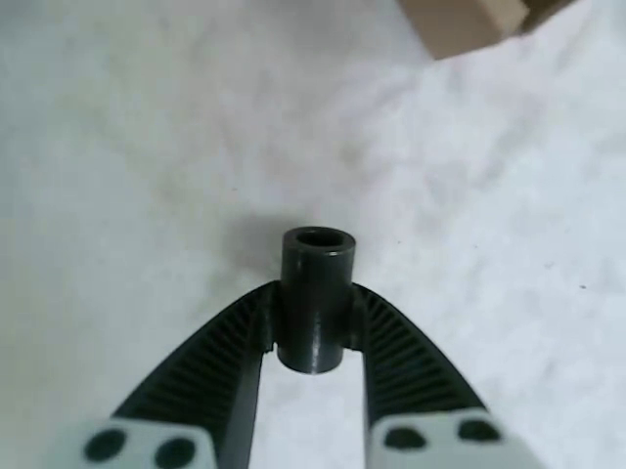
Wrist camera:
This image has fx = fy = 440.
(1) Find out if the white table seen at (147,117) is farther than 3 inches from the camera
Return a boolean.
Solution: True
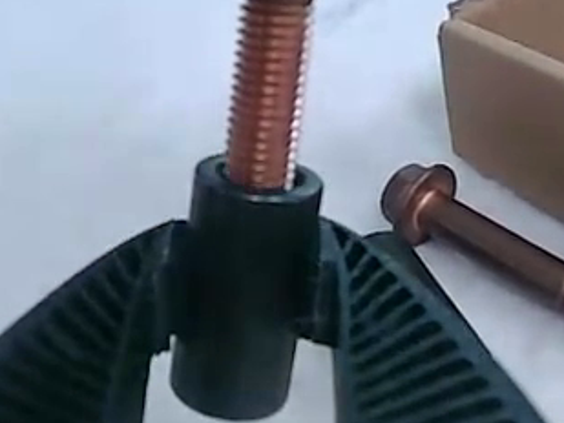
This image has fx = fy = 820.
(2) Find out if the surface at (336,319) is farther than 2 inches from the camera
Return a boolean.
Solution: True
